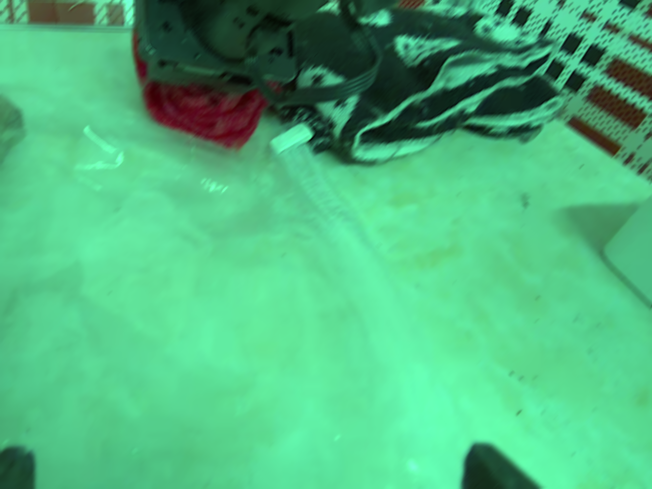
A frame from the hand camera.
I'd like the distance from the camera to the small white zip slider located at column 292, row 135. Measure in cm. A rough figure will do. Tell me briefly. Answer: 35 cm, roughly.
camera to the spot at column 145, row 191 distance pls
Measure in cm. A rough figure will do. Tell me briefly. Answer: Maybe 28 cm.
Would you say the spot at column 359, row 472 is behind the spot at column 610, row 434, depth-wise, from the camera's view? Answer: no
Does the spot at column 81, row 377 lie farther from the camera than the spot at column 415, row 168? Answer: no
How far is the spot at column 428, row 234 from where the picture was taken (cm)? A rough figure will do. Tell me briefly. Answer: Looks like 36 cm.
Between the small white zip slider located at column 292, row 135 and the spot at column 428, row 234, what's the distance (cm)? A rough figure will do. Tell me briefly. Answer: Estimated: 12 cm.
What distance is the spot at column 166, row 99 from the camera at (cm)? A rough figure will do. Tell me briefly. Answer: About 32 cm from the camera.
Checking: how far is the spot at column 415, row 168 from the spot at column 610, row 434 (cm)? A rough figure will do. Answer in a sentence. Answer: I'd say 22 cm.
